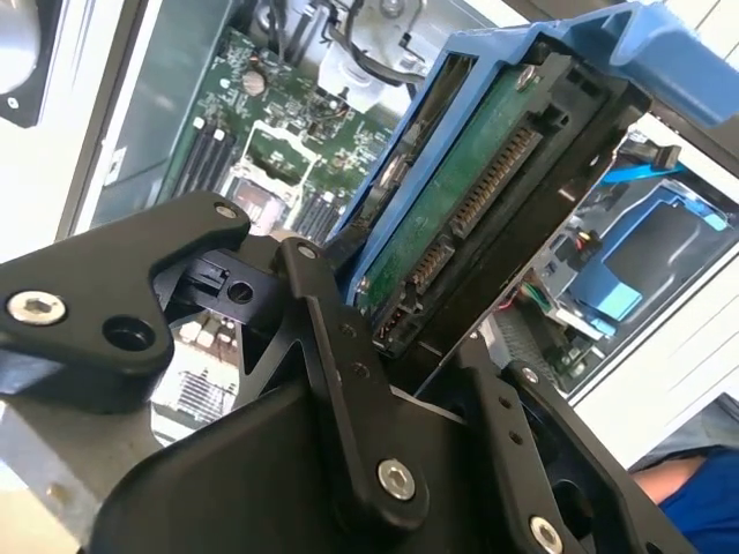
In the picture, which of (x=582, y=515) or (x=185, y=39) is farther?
(x=185, y=39)

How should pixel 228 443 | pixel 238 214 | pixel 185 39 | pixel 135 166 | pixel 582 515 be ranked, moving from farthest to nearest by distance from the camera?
1. pixel 135 166
2. pixel 185 39
3. pixel 238 214
4. pixel 582 515
5. pixel 228 443

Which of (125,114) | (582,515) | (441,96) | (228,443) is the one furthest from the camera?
(125,114)

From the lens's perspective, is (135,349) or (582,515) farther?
(582,515)

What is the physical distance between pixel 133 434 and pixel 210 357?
47.6 centimetres

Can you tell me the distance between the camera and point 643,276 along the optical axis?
1.234ft

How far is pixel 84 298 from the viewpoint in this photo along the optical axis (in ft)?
0.225

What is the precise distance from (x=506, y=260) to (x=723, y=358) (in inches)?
25.35

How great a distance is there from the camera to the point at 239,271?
10.7 cm

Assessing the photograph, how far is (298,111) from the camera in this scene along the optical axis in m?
0.432

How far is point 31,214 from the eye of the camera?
1.707ft

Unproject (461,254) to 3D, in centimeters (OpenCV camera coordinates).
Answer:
(2.1, -0.5, 10.4)

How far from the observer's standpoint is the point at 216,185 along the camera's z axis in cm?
46.3

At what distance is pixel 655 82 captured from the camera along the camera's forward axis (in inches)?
3.05

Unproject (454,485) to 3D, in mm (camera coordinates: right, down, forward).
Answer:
(15, 37, 80)

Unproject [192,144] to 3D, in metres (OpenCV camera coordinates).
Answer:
(-0.171, -0.127, 0.445)

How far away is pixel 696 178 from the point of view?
30.0 cm

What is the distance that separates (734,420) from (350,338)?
116.3 centimetres

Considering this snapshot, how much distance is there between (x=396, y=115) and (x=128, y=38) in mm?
240

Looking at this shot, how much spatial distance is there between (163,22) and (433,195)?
0.835 ft

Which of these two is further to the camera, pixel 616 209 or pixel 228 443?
pixel 616 209

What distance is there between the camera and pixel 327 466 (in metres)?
0.069

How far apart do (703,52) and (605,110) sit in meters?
0.017
